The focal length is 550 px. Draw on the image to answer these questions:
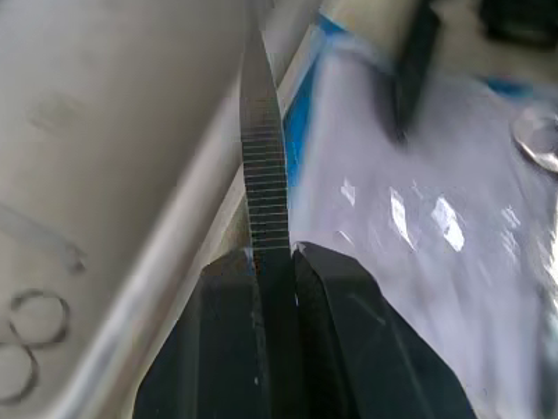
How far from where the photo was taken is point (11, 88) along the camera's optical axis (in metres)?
0.252

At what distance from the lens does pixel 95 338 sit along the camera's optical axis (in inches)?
7.30

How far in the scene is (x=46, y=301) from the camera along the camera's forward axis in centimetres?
19.6

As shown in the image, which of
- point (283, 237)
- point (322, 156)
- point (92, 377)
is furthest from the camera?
point (322, 156)

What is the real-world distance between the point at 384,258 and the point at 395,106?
68 mm

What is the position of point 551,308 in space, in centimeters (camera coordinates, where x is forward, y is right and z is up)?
(19.4, 9.1, -3.3)

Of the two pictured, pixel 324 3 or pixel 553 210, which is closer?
pixel 553 210

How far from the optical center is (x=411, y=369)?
0.066 metres

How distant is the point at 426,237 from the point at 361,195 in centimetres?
2.8

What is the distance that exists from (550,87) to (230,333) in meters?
0.223

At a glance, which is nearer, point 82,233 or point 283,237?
point 283,237

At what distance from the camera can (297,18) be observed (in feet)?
0.842

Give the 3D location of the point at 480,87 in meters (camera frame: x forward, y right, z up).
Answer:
(0.242, 0.085, 0.052)

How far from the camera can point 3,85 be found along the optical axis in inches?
9.98

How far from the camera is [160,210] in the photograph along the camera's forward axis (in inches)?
8.36

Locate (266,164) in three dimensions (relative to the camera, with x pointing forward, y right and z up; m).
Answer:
(0.099, -0.002, 0.008)

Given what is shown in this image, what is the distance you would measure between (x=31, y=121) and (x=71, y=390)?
12.8 centimetres

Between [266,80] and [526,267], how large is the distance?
135 mm

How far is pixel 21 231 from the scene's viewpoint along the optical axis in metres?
0.212

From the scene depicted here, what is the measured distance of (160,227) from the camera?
209 millimetres

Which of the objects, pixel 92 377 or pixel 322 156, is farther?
pixel 322 156

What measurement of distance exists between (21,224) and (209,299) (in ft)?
0.550

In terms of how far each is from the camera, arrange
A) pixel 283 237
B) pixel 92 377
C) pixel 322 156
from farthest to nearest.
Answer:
pixel 322 156, pixel 92 377, pixel 283 237
